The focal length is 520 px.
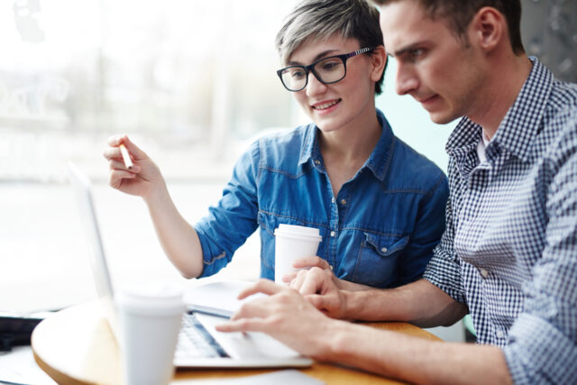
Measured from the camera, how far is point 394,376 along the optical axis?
36.0 inches

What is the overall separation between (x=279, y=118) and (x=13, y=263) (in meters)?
1.92

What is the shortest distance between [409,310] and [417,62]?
59 centimetres

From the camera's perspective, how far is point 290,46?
1.55 m

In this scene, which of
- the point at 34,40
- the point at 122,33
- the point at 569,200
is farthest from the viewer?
the point at 122,33

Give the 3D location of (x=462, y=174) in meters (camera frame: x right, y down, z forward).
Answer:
(0.44, -0.05, 1.33)

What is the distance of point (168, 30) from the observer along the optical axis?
310 cm

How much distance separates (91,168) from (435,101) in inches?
88.4

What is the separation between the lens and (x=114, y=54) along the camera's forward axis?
287cm

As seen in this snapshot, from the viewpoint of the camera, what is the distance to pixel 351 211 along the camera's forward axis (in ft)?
5.16

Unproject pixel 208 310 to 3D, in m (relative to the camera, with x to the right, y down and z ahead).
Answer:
(-0.17, 0.25, 1.12)

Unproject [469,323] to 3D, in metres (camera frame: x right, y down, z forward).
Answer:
(0.71, 0.52, 2.06)

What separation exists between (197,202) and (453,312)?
2.34 meters

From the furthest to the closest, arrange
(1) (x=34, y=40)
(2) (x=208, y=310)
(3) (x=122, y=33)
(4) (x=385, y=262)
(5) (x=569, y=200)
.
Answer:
1. (3) (x=122, y=33)
2. (1) (x=34, y=40)
3. (4) (x=385, y=262)
4. (2) (x=208, y=310)
5. (5) (x=569, y=200)

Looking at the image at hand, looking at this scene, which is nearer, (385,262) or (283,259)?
(283,259)

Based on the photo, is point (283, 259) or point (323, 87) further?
point (323, 87)

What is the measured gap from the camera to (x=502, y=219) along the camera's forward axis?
1.10 meters

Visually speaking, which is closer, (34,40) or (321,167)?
(321,167)

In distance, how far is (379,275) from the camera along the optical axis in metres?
1.56

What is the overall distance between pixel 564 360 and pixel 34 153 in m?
2.50

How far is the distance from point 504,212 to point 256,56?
2.67 metres

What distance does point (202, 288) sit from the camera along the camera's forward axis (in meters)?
1.27

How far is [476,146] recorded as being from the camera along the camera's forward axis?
1326 millimetres
